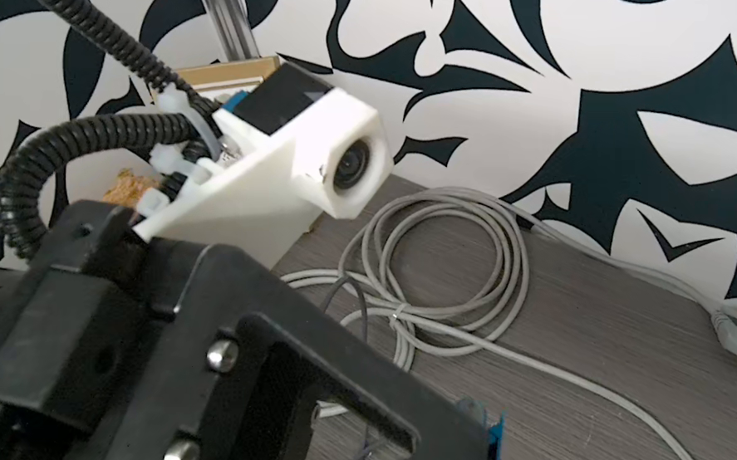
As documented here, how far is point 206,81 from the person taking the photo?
64.0 cm

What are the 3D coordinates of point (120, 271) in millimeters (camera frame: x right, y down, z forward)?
(-56, 9, 140)

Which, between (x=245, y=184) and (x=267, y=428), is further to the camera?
(x=245, y=184)

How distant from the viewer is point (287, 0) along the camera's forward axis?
69.6cm

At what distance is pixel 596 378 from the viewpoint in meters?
0.490

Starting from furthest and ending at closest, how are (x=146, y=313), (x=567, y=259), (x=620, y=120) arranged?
(x=567, y=259)
(x=620, y=120)
(x=146, y=313)

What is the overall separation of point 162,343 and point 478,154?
552mm

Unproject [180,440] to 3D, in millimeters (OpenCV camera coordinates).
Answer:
(-38, 41, 125)

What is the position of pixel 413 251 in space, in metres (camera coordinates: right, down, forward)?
(0.055, 0.022, 0.641)

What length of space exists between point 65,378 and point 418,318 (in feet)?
1.472

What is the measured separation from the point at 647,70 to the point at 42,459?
48.0 cm

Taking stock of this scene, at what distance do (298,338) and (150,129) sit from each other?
0.096 meters

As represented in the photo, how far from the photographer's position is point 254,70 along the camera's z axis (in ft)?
2.061

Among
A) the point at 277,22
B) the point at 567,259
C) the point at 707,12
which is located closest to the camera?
the point at 707,12

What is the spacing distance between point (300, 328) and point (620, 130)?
46.2 centimetres

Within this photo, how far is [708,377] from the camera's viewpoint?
465mm

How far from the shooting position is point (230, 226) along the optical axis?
0.596 ft

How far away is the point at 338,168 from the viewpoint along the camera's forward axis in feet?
0.619

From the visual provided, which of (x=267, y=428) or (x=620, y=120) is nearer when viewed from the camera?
(x=267, y=428)

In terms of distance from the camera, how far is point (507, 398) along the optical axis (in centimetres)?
49.9

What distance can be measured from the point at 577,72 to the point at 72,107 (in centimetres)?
55.3

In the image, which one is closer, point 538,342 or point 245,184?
point 245,184

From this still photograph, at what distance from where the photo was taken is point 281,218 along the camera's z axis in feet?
0.621
